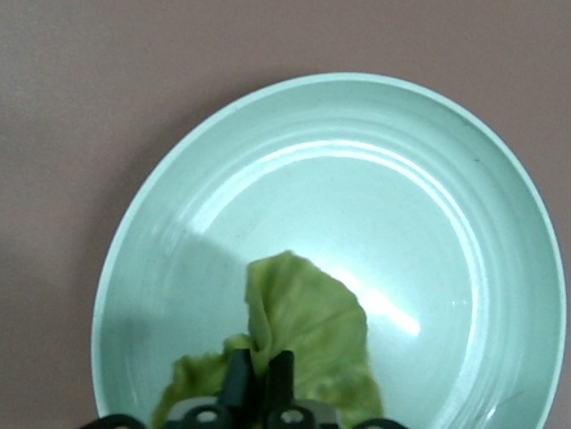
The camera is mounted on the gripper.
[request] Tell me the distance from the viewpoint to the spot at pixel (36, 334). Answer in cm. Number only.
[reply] 18.4
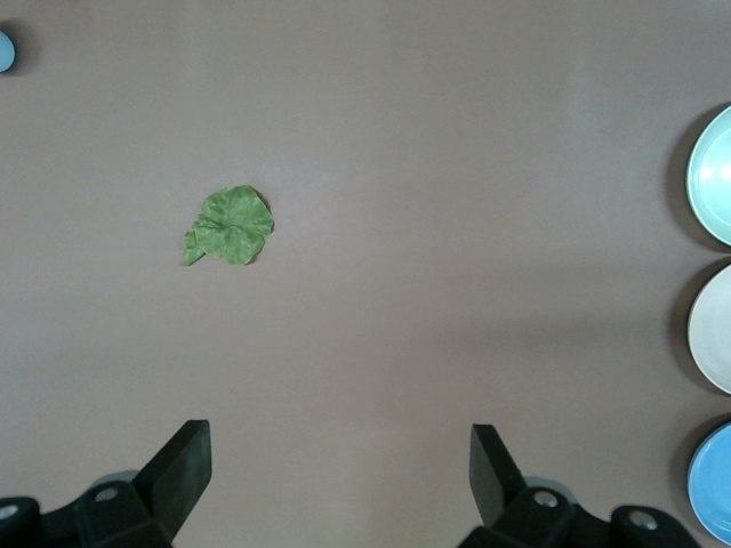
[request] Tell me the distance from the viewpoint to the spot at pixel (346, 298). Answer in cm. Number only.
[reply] 63.6
